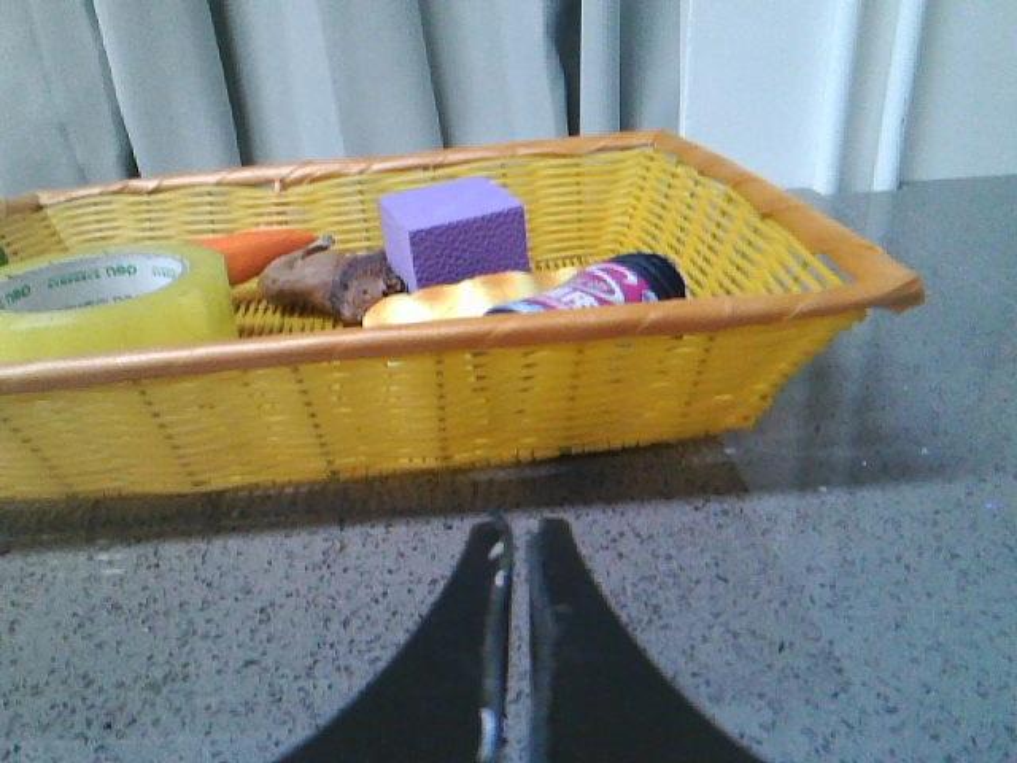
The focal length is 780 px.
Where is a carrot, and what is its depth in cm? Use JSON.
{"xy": [253, 251], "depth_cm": 42.9}
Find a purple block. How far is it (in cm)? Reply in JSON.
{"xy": [453, 232], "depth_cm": 36.5}
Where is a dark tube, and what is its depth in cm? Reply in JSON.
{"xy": [588, 290], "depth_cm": 28.9}
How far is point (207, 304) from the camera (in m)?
0.328
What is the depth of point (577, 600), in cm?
8.9
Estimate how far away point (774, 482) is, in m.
0.275
